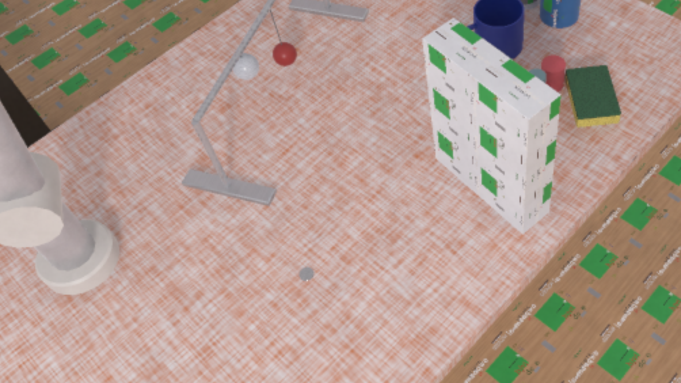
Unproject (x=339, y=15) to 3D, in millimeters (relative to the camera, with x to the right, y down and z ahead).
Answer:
(1, -342, 1440)

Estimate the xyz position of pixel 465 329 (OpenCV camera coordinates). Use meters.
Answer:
(0.178, 0.194, 1.047)

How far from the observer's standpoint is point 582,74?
123.4 centimetres

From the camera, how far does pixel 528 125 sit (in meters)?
0.898

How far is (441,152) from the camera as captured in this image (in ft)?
3.887

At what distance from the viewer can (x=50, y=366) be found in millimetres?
1135

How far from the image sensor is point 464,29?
39.09 inches

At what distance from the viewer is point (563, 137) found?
120.0 centimetres

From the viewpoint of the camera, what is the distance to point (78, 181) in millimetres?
1324

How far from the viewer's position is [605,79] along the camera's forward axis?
1.218m

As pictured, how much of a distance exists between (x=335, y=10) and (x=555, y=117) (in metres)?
0.643

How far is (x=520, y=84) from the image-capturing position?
922mm

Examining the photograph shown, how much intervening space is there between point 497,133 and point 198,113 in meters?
0.439

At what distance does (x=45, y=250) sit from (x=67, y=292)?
0.087m

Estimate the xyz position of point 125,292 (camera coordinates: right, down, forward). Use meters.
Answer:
(-0.320, 0.151, 1.182)
